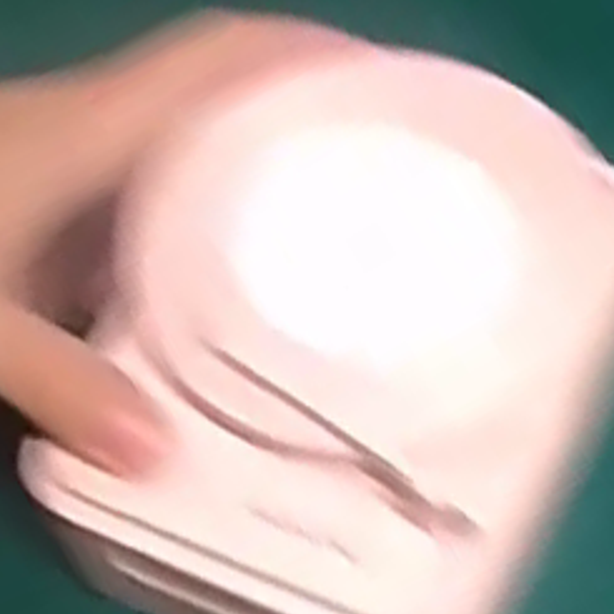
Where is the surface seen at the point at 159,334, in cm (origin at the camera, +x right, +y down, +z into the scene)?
(-3.1, 0.6, 31.2)

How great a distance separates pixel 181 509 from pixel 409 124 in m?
0.105

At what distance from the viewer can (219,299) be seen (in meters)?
0.313

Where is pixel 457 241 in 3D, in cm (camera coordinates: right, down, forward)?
(3.2, -1.4, 31.4)

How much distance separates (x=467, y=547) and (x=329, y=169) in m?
0.093

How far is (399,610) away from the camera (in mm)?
278

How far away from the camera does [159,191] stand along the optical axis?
331mm

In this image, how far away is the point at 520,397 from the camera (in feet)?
0.961

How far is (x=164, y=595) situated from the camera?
297 mm

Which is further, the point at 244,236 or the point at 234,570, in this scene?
the point at 244,236

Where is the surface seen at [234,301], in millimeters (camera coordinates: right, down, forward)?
(-15, -1, 313)

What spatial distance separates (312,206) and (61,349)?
0.209ft

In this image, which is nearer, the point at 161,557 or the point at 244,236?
the point at 161,557

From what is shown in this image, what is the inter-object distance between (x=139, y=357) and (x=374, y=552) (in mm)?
66

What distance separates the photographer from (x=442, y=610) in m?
0.278

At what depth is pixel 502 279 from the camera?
12.09 inches

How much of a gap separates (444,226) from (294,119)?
1.86 inches

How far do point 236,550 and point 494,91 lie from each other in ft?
0.397

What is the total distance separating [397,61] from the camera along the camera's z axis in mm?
343

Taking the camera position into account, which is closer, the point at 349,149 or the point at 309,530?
the point at 309,530

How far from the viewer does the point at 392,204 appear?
1.052 ft
